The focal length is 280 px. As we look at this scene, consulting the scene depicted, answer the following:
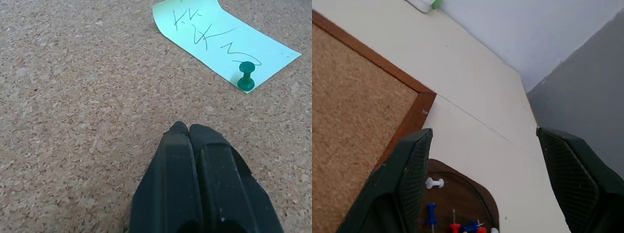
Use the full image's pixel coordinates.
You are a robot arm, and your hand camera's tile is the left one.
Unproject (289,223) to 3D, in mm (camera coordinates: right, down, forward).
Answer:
(43, 35, 90)

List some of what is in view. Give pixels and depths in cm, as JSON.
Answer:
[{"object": "green pushpin", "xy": [245, 77], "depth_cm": 12.7}]

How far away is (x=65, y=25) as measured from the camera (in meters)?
0.158

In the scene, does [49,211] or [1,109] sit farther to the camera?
[1,109]

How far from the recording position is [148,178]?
74mm

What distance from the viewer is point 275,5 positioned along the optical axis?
190 mm

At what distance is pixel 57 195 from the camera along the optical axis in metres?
0.092

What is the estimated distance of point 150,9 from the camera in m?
0.175

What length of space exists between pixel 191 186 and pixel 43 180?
0.184 ft

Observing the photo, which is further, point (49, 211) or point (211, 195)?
point (49, 211)

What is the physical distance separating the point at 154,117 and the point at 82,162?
0.034 metres

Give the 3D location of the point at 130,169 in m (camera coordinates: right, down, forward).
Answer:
(-0.009, 0.019, 0.100)

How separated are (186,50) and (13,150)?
0.094 m

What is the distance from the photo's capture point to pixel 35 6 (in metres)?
0.169

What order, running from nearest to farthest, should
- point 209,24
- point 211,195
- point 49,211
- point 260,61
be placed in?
point 211,195 → point 49,211 → point 260,61 → point 209,24

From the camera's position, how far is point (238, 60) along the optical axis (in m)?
0.145

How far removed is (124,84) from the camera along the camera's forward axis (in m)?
0.129

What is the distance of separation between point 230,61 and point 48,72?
9.0cm
